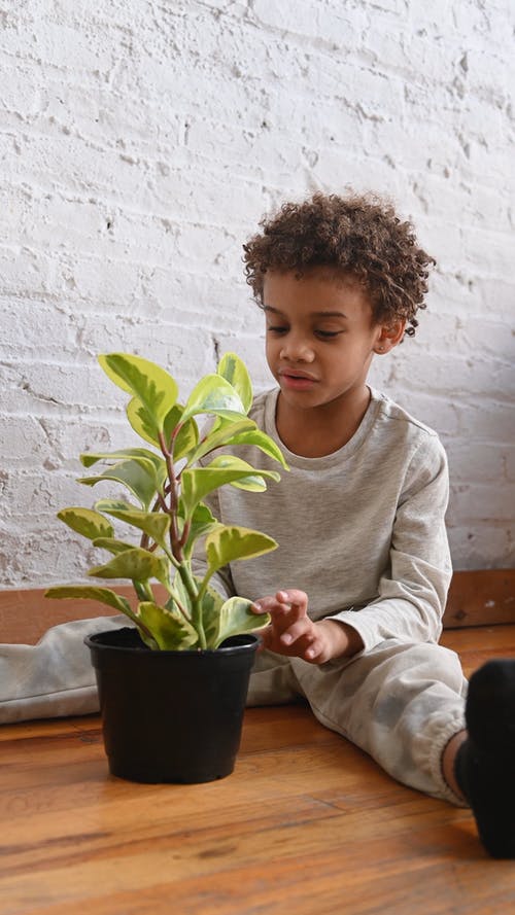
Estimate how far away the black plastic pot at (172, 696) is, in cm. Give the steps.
Opposite edges: (87, 645), (256, 645)
Real size ≈ 17.3 cm
Apparent size = 256 - 87 = 169 px
Focal length ≈ 1020 px
Distance from the camera = focal length * real size / apparent size = 1020 * 17.3 / 169 = 104.4 cm
